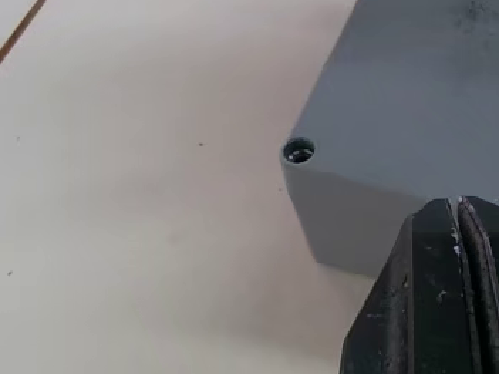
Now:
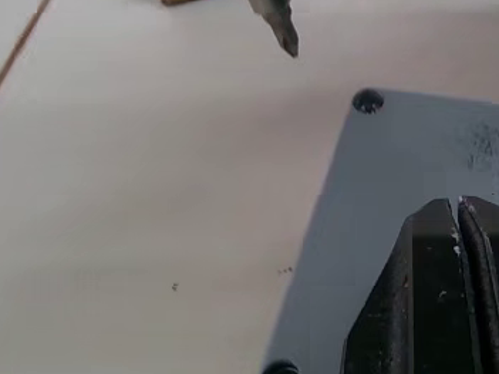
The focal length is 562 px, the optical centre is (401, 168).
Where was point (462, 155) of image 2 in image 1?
[453, 20]
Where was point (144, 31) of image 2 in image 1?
out of view
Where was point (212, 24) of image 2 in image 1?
out of view
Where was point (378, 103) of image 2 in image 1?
out of view
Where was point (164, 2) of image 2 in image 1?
out of view
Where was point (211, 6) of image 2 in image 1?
out of view
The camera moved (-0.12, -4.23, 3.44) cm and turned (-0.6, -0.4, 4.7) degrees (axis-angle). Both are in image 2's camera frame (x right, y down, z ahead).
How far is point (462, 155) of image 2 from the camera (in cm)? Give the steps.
In image 1: (453, 20)
Lens distortion: small
Corrected for the turn = (453, 20) rotated by (0.6, 0.4, -4.7) degrees = (445, 10)
Shift in y = 10 − 155 = -145 px
Pixels from centre = 10 − 168 = -158 px
Depth = (focal length × move down − pixels from centre × move ahead) ÷ shift = (562 × (-4.23) − (-158) × 3.44) ÷ (-145) = (-2377.26 − (-543.52)) ÷ (-145) = -1833.74 ÷ (-145) = 12.6 cm
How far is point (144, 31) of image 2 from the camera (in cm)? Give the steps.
In image 1: out of view, so can't triangulate
Depth by eye ≈ 23.4 cm
